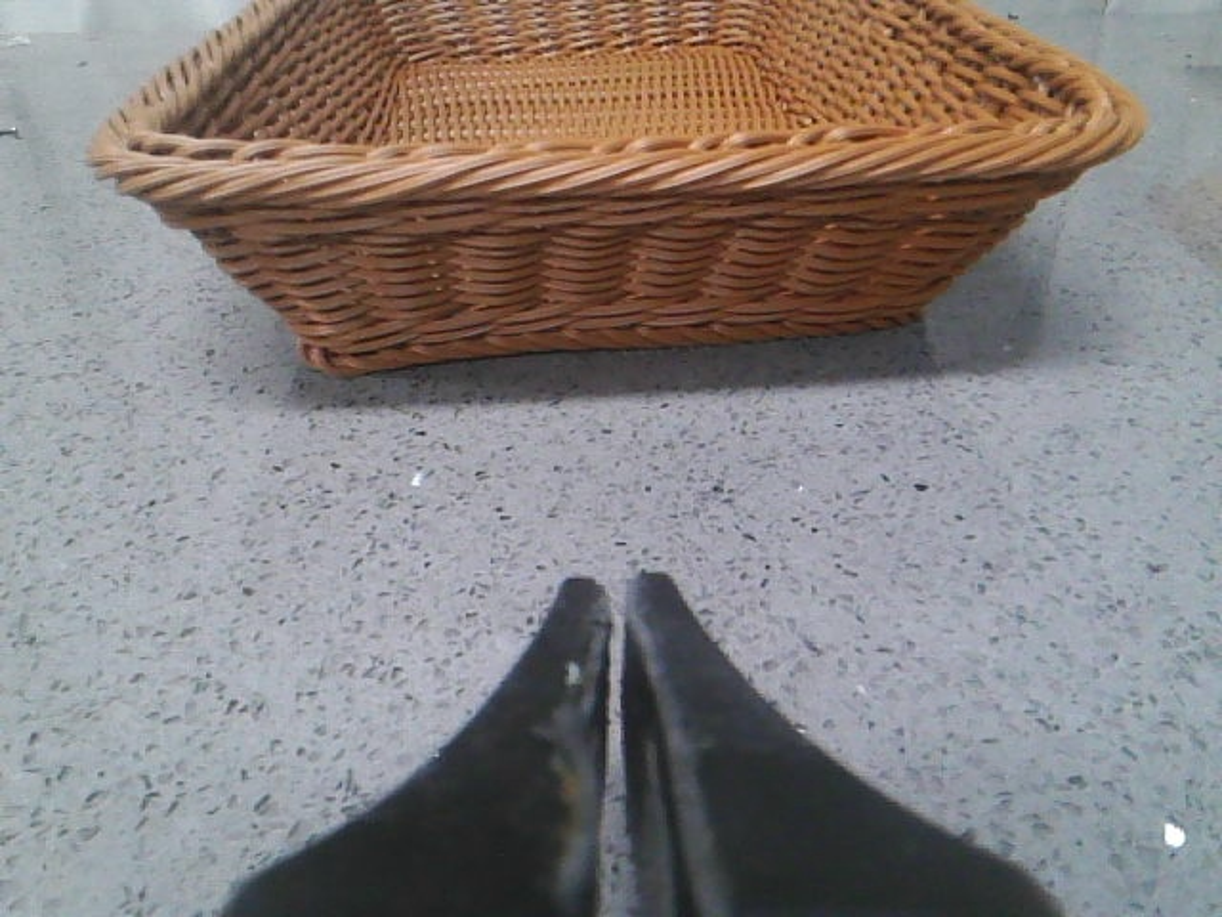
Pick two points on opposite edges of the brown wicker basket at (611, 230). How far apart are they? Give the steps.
True span ≈ 20.4 cm
Edges: (119, 187), (1066, 187)
Span in pixels = 1066 − 119 = 947 px
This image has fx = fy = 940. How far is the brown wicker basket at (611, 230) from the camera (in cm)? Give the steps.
Distance = focal length × true span / span in pixels = 940 × 20.4 / 947 = 20.2 cm
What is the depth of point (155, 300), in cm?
29.0
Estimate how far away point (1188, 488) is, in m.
0.208
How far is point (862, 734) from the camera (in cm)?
15.8
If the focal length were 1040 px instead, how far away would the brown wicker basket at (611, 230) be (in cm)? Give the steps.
Distance = focal length × true span / span in pixels = 1040 × 20.4 / 947 = 22.4 cm
